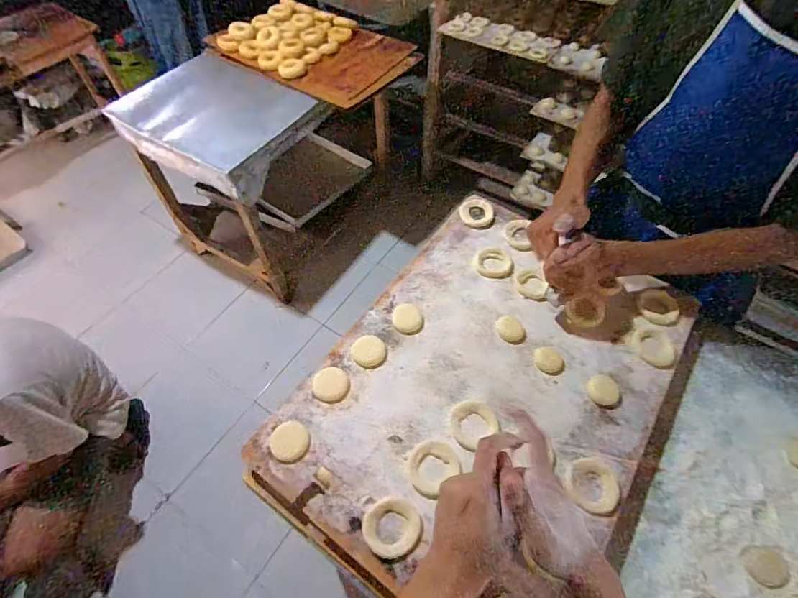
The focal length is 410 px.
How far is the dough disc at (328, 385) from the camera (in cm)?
58.5
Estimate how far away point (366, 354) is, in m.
0.605
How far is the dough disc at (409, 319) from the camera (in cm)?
64.5
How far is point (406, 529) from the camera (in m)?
0.480
